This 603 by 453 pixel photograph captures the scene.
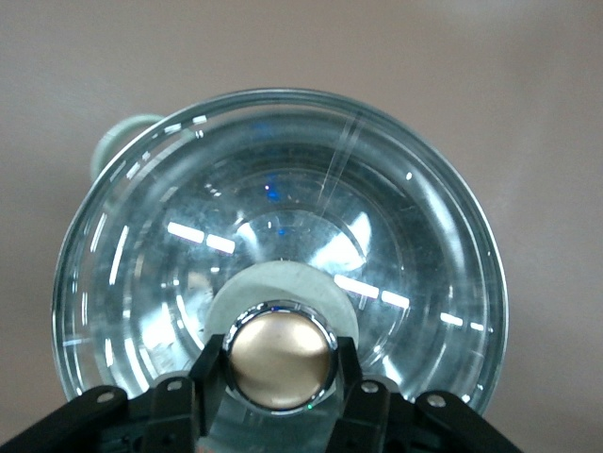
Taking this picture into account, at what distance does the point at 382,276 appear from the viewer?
0.604ft

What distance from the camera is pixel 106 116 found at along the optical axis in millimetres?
336

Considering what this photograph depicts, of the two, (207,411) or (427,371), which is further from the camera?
(427,371)

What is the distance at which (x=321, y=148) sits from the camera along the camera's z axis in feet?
0.585

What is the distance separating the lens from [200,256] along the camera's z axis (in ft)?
0.608

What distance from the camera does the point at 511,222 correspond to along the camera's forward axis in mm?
362

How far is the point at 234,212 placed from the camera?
18.5 cm

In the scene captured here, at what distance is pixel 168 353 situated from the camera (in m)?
0.187

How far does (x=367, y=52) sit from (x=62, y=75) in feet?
0.932

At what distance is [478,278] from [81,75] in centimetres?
36.9

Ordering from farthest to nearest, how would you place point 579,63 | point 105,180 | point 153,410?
point 579,63, point 105,180, point 153,410

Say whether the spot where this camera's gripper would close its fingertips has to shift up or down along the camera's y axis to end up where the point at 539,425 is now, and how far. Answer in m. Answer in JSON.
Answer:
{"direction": "down", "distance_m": 0.138}

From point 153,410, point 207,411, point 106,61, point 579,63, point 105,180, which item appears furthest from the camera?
point 579,63

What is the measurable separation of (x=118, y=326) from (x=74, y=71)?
272 millimetres

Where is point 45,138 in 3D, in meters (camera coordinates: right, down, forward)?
(-0.239, -0.085, 0.335)

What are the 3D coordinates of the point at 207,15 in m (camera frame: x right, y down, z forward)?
(-0.090, -0.199, 0.336)

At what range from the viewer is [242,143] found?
0.177 m

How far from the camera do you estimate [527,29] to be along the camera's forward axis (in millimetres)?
353

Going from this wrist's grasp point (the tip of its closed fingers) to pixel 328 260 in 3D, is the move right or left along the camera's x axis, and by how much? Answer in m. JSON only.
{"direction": "right", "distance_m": 0.022}

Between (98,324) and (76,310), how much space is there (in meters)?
0.012

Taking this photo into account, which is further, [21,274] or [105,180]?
[21,274]

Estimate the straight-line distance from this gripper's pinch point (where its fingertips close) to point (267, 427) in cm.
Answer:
3.0

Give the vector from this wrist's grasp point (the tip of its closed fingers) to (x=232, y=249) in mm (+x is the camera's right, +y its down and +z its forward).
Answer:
(-26, -53, 19)

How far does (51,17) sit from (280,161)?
307 millimetres

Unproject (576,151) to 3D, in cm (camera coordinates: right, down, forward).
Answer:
(27.2, -7.9, 36.2)

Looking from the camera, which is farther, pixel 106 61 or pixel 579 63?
pixel 579 63

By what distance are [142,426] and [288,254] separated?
0.319ft
